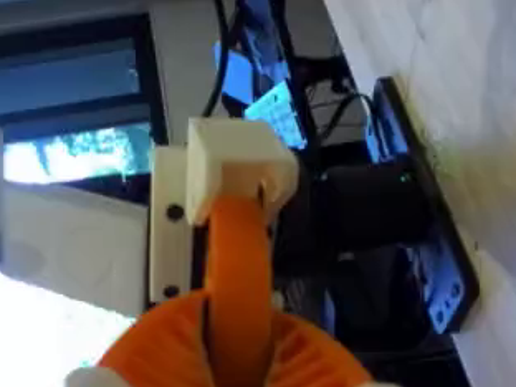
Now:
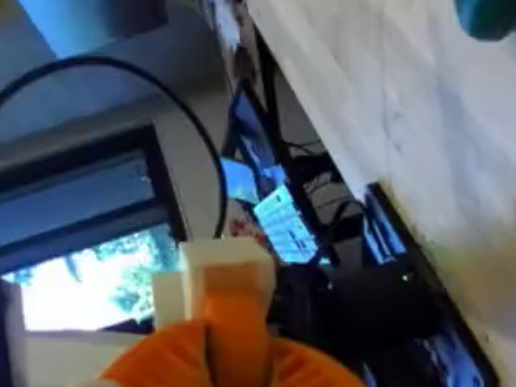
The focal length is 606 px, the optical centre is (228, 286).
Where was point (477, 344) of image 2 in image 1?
[464, 252]
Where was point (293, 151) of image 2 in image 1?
[296, 50]
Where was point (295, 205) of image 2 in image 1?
[292, 105]
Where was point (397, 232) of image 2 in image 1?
[402, 130]
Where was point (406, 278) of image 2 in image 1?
[403, 179]
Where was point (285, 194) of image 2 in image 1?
[283, 92]
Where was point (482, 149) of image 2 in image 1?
out of view
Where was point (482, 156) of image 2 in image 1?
out of view
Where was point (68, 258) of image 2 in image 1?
[39, 146]
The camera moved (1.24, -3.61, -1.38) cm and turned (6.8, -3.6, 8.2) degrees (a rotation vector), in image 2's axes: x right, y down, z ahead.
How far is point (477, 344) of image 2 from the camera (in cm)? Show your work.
Match in image 1: (464, 252)
Lens distortion: small
Without the rotation = (464, 252) rotated by (-6.8, 3.6, -8.2) degrees = (506, 287)
Shift in y = 287 - 344 = -57 px
Pixels from centre = 287 - 286 = 1 px
Depth = (focal length × move down - pixels from centre × move ahead) / shift = (606 × (-3.61) - 1 × (-1.38)) / (-57) = (-2187.66 - (-1.38)) / (-57) = -2186.28 / (-57) = 38.4 cm
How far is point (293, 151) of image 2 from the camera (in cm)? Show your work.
Match in image 1: (296, 50)
Lens distortion: small
Without the rotation = (296, 50) rotated by (-6.8, 3.6, -8.2) degrees = (303, 118)
Shift in y = 118 - 151 = -33 px
Pixels from centre = 118 - 286 = -168 px
Depth = (focal length × move down - pixels from centre × move ahead) / shift = (606 × (-3.61) - (-168) × (-1.38)) / (-33) = (-2187.66 - 231.84) / (-33) = -2419.5 / (-33) = 73.3 cm
